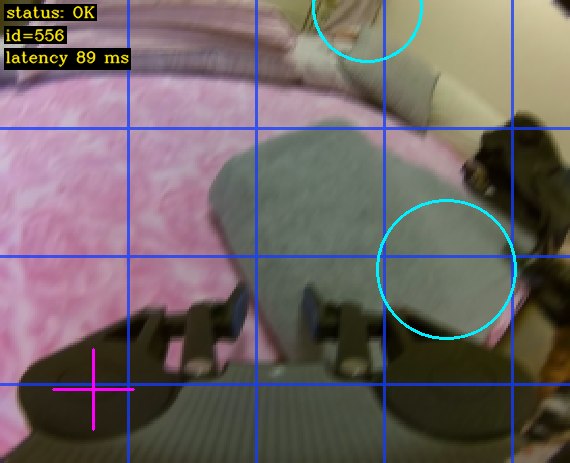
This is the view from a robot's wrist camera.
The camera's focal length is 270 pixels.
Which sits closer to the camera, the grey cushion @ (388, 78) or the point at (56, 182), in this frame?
point at (56, 182)
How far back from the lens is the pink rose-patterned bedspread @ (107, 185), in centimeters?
25.7
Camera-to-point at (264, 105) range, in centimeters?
56.9
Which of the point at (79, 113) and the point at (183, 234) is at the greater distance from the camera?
point at (79, 113)
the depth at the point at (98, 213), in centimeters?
22.2
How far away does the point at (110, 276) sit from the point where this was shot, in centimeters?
17.9
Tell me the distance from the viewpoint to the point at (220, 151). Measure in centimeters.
37.8
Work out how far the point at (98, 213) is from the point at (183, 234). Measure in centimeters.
9.5
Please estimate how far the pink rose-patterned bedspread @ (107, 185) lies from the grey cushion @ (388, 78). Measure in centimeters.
95.8
